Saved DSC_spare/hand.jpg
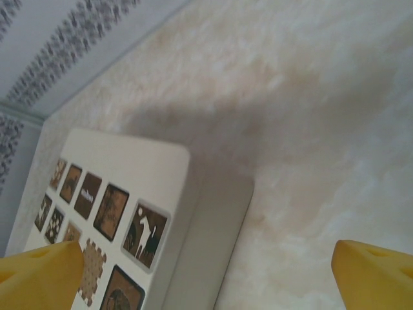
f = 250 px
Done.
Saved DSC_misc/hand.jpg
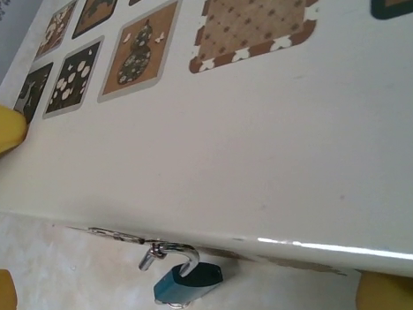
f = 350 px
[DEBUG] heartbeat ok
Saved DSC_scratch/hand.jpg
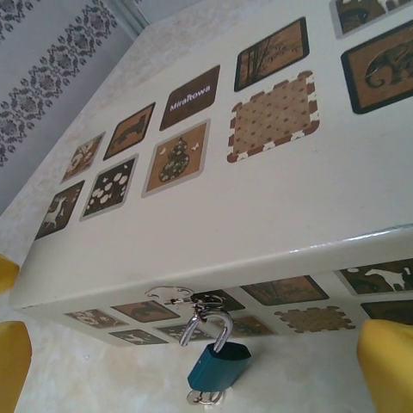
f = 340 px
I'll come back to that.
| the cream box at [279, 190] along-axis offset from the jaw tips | 39 mm |
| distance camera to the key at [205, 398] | 182 mm |
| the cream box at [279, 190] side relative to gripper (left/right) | Right |
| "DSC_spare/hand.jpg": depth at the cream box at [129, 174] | 203 mm |
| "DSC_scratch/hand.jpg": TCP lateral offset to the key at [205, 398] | Right by 7 mm |
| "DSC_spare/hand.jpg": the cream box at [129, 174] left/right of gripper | Left |
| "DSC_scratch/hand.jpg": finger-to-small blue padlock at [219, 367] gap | 81 mm |
